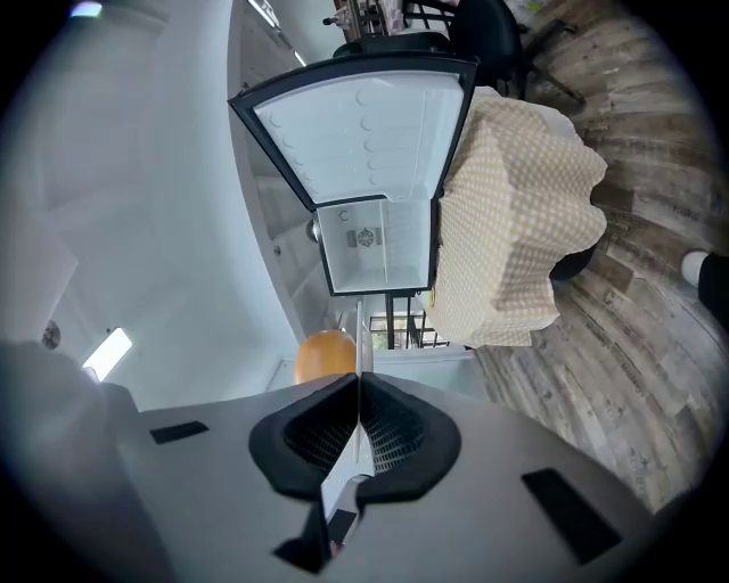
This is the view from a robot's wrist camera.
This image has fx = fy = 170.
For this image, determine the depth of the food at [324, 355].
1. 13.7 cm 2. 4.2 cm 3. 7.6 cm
1. 13.7 cm
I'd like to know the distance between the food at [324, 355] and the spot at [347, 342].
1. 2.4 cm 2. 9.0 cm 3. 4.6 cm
1. 2.4 cm
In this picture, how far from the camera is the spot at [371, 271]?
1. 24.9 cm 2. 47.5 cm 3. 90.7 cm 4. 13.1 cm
3. 90.7 cm
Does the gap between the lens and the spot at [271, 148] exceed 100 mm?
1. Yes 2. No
1. Yes
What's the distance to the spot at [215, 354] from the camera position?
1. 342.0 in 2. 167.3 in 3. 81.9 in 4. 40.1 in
3. 81.9 in
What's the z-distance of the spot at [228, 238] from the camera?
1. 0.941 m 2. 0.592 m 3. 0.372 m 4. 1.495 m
4. 1.495 m
